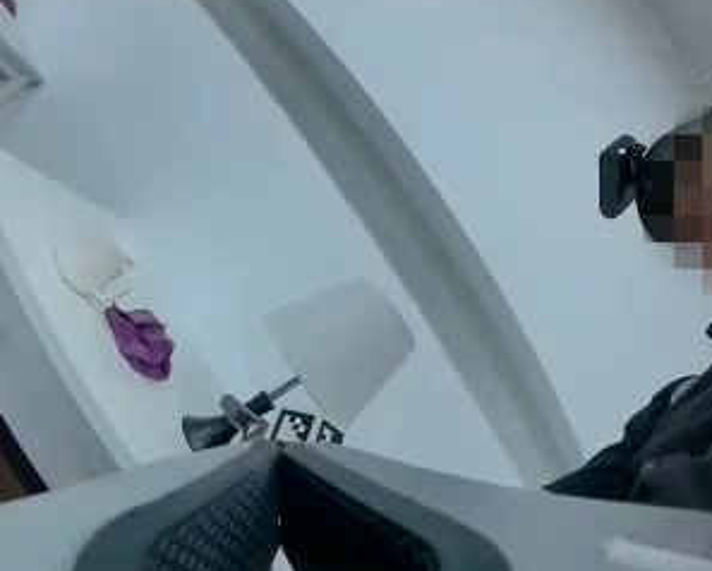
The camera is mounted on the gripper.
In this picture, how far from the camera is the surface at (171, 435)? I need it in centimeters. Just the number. 43.9
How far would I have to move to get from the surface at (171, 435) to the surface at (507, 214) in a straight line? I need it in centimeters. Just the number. 90.2
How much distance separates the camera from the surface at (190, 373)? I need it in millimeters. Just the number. 681
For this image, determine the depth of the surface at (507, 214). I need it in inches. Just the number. 36.9
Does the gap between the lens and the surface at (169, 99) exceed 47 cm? yes
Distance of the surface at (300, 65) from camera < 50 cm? no
